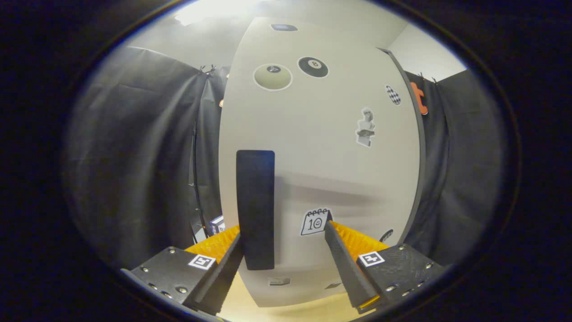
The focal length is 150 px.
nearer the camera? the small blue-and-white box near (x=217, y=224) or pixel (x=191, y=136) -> small blue-and-white box near (x=217, y=224)
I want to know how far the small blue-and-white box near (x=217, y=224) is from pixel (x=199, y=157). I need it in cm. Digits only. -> 51.2
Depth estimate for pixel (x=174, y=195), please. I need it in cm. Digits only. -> 70.6
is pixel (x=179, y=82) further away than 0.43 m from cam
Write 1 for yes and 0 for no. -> 1
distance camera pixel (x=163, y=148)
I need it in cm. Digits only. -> 64.0
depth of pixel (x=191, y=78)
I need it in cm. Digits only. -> 70.9
